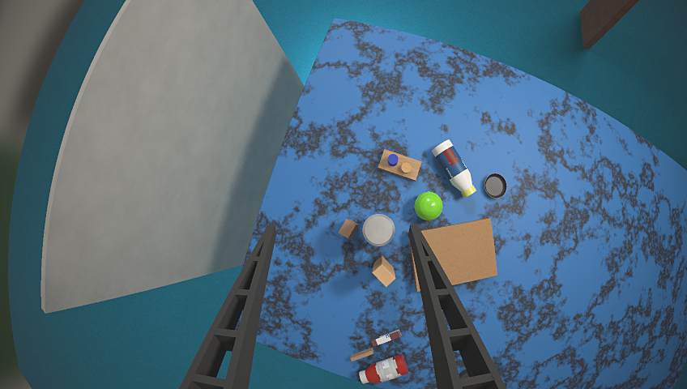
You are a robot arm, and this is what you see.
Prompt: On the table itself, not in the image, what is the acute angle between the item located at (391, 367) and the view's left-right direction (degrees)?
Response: 22 deg

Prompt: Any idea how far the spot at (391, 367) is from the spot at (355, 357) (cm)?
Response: 8.3 centimeters

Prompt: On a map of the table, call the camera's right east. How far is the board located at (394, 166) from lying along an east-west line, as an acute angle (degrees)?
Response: 20 deg

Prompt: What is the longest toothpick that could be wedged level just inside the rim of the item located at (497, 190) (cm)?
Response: 5.2 centimeters

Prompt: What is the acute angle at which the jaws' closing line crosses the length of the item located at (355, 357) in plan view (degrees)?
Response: 25 deg

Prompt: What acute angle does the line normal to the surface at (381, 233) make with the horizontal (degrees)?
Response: 90 deg

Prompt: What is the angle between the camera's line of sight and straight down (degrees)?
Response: 9 deg

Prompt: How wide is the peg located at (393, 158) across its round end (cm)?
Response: 2.1 centimeters

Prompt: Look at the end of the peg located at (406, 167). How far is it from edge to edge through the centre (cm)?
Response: 2.1 centimeters

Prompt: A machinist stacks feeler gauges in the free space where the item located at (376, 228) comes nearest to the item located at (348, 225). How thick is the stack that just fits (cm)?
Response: 1.7 centimeters

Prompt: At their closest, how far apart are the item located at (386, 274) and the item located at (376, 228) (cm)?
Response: 3.1 centimeters

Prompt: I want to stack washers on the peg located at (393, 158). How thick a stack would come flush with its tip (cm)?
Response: 2.5 centimeters

